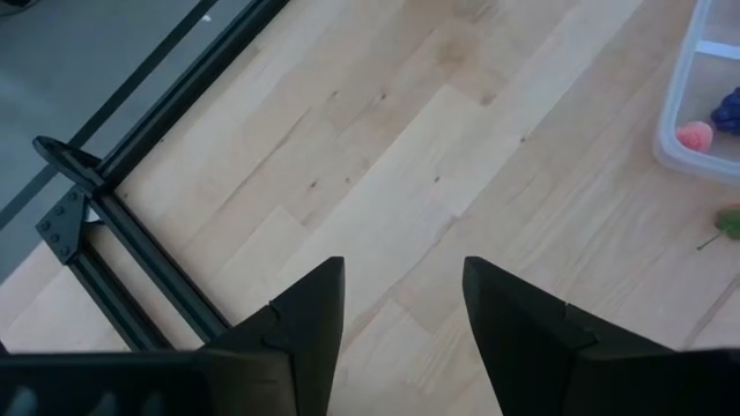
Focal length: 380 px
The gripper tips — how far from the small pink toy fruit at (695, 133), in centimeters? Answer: About 30.4 cm
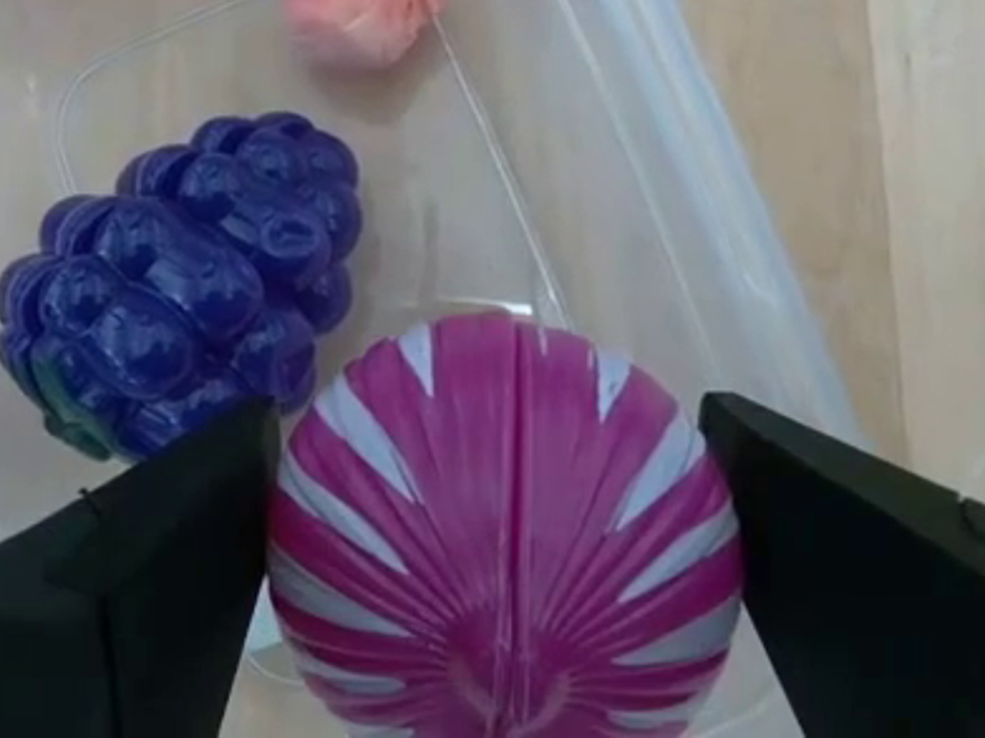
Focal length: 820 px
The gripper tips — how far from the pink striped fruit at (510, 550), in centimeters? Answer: About 3.1 cm
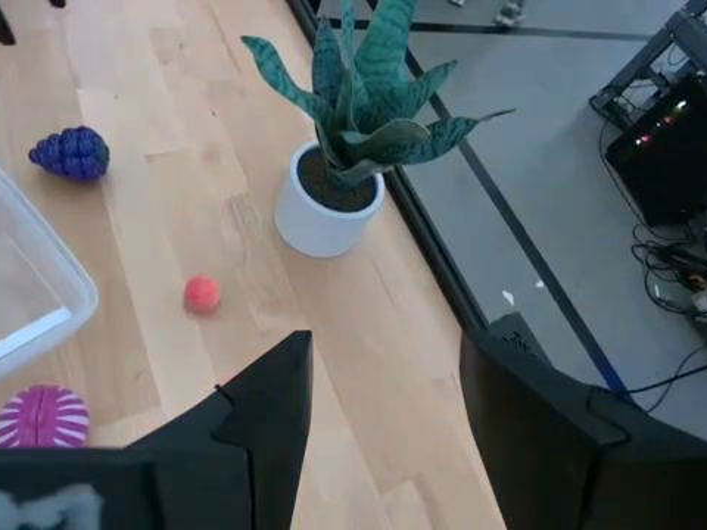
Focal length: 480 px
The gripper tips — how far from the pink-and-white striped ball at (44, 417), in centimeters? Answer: About 29.7 cm
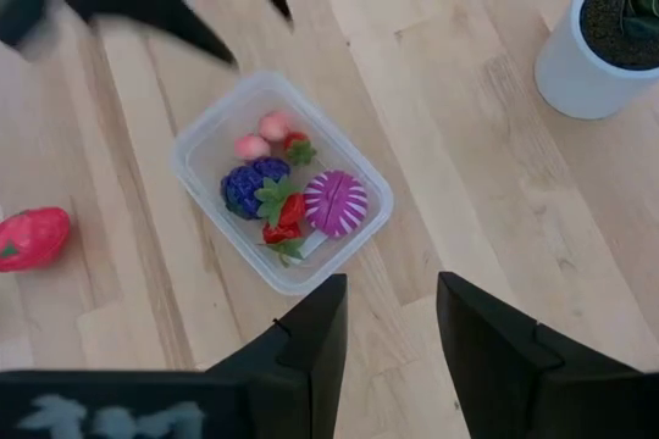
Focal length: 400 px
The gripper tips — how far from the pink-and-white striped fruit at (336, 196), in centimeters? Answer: About 21.3 cm
